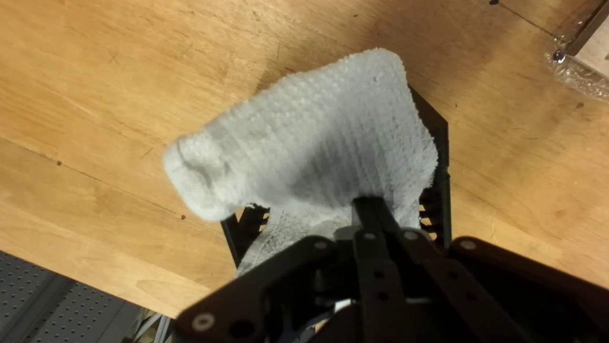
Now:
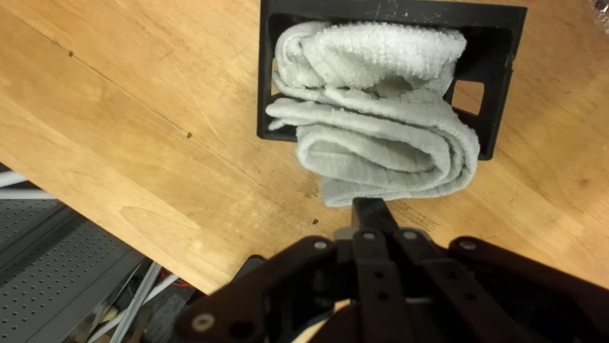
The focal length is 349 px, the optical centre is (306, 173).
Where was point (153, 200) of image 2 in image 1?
[163, 273]
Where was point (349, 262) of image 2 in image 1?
on the gripper
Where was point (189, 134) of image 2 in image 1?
[183, 216]
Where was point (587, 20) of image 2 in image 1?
[546, 72]
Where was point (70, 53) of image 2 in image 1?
[58, 163]
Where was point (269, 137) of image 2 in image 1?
hidden
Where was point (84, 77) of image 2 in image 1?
[76, 181]
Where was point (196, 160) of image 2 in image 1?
[194, 236]
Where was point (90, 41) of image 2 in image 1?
[74, 150]
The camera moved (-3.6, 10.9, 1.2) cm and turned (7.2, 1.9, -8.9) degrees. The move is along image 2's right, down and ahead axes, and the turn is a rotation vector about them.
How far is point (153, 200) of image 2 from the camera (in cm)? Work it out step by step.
In image 1: (163, 273)
Lens distortion: small
Without the rotation = (163, 273) rotated by (-7.2, -1.9, 8.9) degrees = (125, 298)
Parallax in y = 298 − 200 = 98 px
Pixels from centre = 298 − 173 = 125 px
Depth = (focal length × move down − pixels from centre × move ahead) ÷ parallax = (349 × 10.9 − 125 × 1.2) ÷ 98 = (3804.1 − 150) ÷ 98 = 3654.1 ÷ 98 = 37.3 cm
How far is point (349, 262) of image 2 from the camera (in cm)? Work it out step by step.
In image 1: it moves with the camera, so can't triangulate
Estimated depth ≈ 12.0 cm
